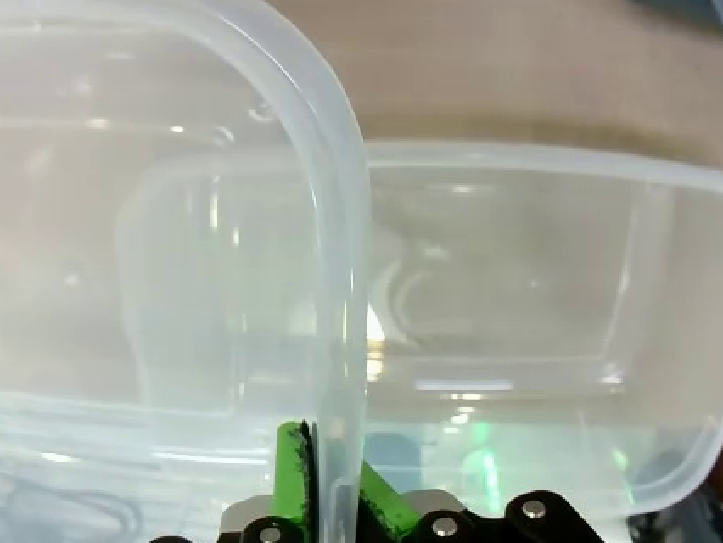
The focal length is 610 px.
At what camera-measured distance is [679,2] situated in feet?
0.76

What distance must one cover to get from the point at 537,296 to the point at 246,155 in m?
0.20

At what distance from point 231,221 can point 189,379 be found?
10.2 cm

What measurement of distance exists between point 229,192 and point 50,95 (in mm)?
113

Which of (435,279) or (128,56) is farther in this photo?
(435,279)

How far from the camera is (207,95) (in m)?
0.30

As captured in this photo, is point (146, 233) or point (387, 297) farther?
point (387, 297)

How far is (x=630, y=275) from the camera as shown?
37.2cm

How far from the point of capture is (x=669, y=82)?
319 millimetres

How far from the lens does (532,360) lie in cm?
39.9

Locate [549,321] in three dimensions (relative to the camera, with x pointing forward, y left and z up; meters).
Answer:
(0.387, -0.122, -0.031)

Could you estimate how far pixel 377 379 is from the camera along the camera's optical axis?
1.327ft

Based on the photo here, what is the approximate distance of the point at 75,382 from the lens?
1.168ft

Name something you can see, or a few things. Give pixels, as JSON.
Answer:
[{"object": "thin wall", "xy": [338, 328]}]

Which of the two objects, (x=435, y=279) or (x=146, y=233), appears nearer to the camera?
(x=146, y=233)

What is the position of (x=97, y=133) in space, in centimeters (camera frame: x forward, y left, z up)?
(30.4, 13.9, 7.6)

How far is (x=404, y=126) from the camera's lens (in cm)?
33.3

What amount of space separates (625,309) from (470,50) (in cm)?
19.5
